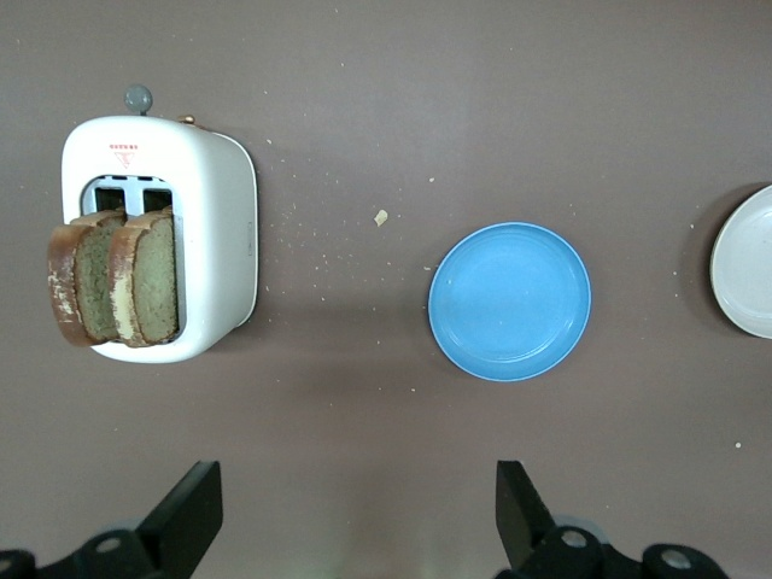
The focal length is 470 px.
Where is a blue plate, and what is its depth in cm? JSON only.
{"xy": [512, 300], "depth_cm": 58.3}
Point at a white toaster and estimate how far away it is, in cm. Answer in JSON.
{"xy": [216, 241], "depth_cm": 42.9}
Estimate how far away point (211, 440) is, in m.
0.62
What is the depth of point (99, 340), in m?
0.38
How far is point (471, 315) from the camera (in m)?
0.58
